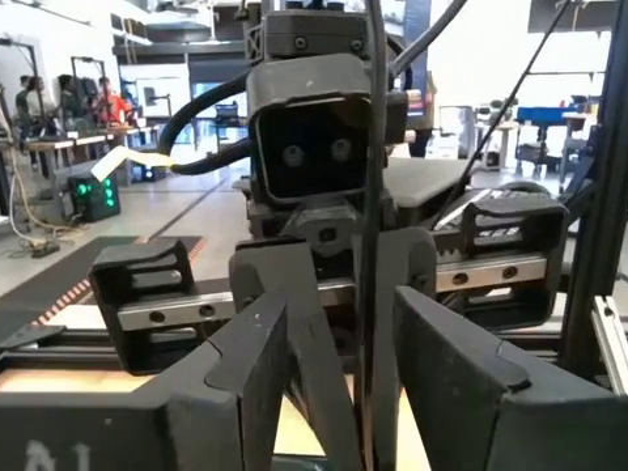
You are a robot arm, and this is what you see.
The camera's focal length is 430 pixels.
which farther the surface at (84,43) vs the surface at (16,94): surface at (84,43)
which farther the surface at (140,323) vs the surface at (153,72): surface at (153,72)
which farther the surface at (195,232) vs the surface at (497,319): surface at (195,232)
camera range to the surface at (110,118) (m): 5.02
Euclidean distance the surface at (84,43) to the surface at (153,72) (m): 0.89
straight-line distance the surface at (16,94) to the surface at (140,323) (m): 5.46
